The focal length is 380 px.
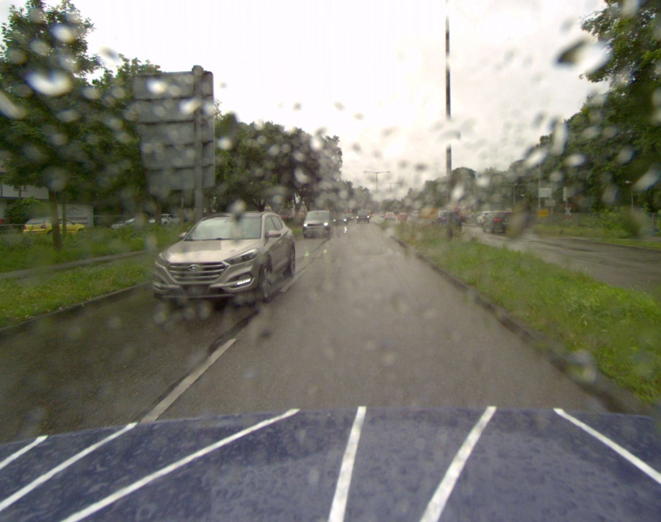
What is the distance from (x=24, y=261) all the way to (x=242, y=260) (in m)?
10.3

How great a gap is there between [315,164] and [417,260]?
38072 millimetres

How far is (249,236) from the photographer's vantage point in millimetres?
8414

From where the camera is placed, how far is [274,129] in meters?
52.0

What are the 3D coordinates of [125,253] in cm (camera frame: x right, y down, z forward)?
(-841, -42, 1683)

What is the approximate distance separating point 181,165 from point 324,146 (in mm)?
36943

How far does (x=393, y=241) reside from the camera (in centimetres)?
2021

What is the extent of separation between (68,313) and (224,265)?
9.53 ft

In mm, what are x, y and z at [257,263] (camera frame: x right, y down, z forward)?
(-1217, 28, 6781)

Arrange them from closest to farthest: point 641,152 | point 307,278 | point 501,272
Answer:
point 501,272 < point 307,278 < point 641,152

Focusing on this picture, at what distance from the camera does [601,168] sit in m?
42.1

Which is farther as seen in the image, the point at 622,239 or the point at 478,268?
the point at 622,239

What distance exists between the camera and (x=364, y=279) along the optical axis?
9.39 metres

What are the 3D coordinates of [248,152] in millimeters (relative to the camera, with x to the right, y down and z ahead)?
(-6843, -9226, 32252)

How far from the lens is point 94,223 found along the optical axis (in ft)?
151

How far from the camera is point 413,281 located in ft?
29.1

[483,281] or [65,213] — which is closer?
[483,281]

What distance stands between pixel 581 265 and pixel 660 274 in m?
2.04

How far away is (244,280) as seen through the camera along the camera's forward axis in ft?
21.1

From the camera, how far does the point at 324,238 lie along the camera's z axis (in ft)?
82.3

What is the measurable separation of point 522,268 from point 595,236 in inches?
676

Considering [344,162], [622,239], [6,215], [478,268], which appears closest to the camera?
[478,268]
